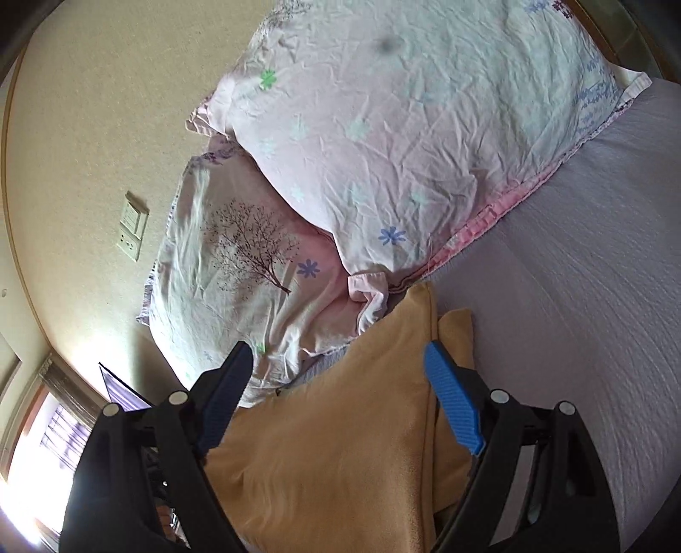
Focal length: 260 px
**I'm trying to figure out if pixel 300,296 or pixel 227,389 is closer to the camera. Which? Return JSON.**
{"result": "pixel 227,389"}

**Guess how far pixel 478,156 is from the lens. (Unit: centimeters) Return JSON.**
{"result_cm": 18.1}

**Can you tell how far pixel 330,344 is from the camera? (Unit: centimeters) Return JSON.**
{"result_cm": 32.9}

**Tell me the distance between the camera and pixel 277,344. (Unit: centimeters) Return JSON.**
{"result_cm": 34.9}

**Tell me the distance between the camera and pixel 439,229. (Unit: centimeters) Return JSON.**
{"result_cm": 24.1}

**How far off is pixel 446,185 from whoever took this picture? (Unit: centimeters) Return JSON.**
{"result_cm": 20.4}

